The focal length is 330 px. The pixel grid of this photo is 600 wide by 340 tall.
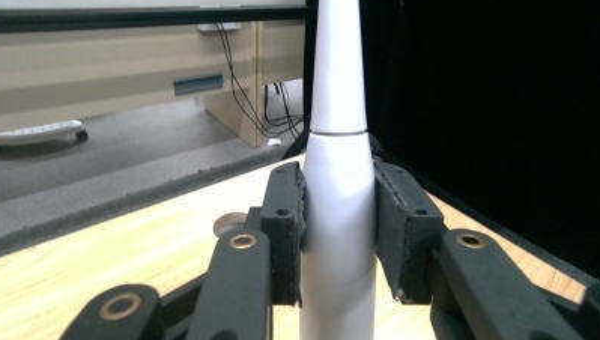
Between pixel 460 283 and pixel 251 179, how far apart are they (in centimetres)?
39.4

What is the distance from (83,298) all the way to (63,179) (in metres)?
1.37

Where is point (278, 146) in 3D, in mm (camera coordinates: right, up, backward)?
(-111, 123, -1738)

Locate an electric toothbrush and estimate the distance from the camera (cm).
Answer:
(337,217), 10.0 cm

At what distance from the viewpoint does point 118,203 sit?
50.82 inches

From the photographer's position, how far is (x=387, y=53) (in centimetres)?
92.7

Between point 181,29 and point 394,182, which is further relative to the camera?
point 181,29

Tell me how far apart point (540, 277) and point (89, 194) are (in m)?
1.47

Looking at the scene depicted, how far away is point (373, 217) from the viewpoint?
0.354ft

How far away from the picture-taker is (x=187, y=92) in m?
1.36

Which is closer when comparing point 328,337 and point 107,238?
point 328,337

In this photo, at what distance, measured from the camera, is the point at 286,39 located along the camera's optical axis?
1.51m

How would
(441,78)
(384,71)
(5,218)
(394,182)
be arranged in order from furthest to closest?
(5,218) > (384,71) > (441,78) > (394,182)

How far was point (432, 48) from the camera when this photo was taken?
2.659 feet

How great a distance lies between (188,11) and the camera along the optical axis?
90.7cm

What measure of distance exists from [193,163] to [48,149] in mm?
704

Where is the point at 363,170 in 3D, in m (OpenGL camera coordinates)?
(0.020, 0.000, -0.101)

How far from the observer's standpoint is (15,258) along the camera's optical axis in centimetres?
31.0
